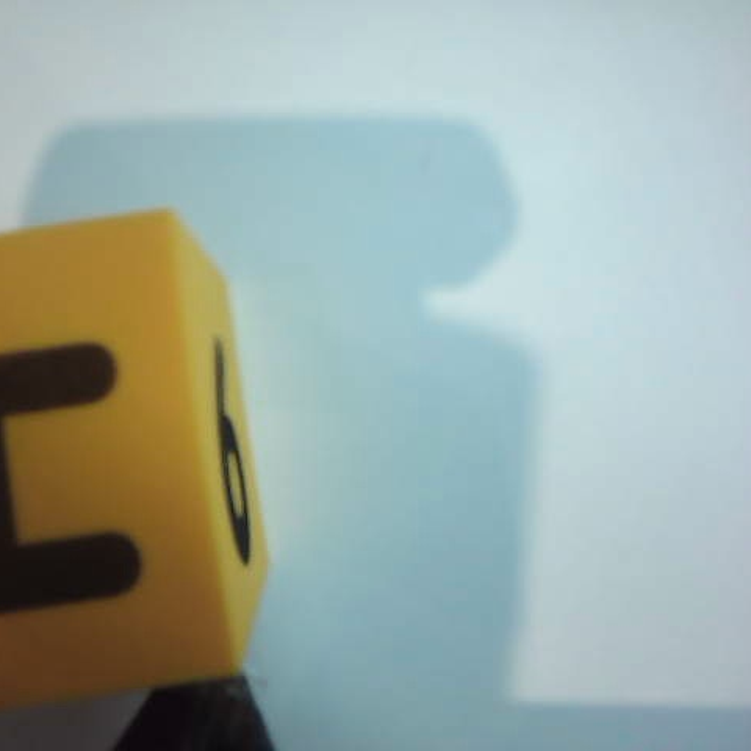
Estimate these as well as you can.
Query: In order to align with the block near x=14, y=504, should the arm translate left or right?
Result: Left, no doubt.
